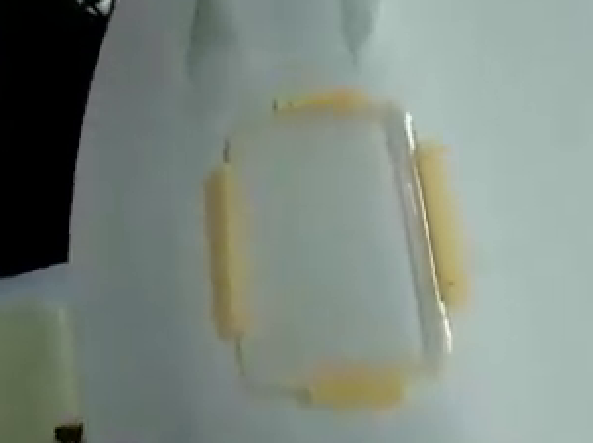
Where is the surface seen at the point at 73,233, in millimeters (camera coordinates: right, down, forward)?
(-184, 3, 305)

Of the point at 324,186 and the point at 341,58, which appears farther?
the point at 341,58

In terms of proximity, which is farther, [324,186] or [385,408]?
[324,186]

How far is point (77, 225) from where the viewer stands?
0.307 metres

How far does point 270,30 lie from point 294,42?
1.10 inches

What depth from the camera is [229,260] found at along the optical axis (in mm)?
281

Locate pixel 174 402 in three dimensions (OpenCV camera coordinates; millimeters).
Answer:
(-90, 120, 261)

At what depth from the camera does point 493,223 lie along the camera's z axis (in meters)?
0.282

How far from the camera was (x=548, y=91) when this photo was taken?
318 millimetres

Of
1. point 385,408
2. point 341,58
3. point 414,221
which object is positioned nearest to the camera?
point 385,408

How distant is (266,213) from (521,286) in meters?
0.191

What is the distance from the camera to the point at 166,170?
31.3cm

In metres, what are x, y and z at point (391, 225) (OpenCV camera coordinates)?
(0.066, 0.002, 0.285)

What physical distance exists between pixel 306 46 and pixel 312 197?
0.145m

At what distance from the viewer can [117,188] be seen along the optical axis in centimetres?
31.3

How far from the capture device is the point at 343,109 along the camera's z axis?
31.7 centimetres

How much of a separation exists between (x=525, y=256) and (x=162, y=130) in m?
0.301

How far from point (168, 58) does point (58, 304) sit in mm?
343

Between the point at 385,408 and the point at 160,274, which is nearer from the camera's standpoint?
the point at 385,408

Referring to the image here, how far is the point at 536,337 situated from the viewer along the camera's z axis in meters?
0.254

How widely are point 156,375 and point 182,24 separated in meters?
0.310

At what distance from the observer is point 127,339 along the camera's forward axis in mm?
277

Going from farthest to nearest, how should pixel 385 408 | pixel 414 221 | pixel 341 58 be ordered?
1. pixel 341 58
2. pixel 414 221
3. pixel 385 408
